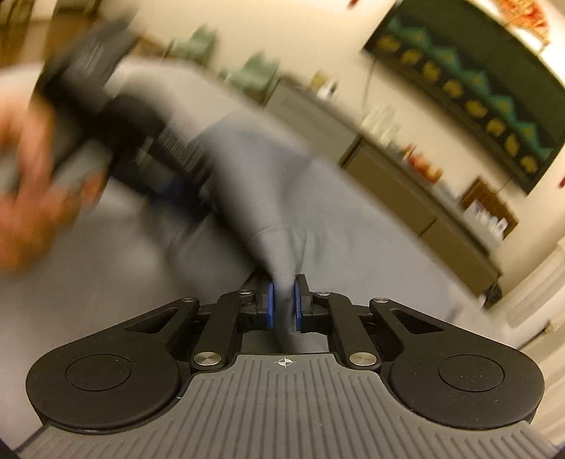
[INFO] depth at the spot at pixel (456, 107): 122 centimeters
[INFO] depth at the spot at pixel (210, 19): 180 centimeters
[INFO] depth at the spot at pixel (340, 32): 144 centimeters
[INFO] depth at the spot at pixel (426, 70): 122 centimeters
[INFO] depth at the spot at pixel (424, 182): 127 centimeters
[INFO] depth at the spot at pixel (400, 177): 128 centimeters
